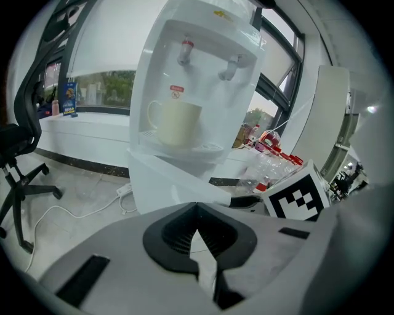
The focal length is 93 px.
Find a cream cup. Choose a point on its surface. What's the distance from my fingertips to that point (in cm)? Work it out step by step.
Where the fingertips would meet: pixel (202, 200), depth ≈ 11.0 cm
Cream cup: pixel (175, 123), depth ≈ 16.4 cm
Ahead = object depth - fingertip depth = 16.4 - 11.0 = 5.4 cm
Right of the fingertips ≈ -4.6 cm
Down from the fingertips ≈ -11.7 cm
Distance = √(ahead² + right² + down²) = √(5.4² + (-4.6)² + (-11.7)²) = 13.7 cm
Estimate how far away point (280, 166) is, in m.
0.552
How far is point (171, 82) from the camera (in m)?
0.189
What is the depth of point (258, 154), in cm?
71.2
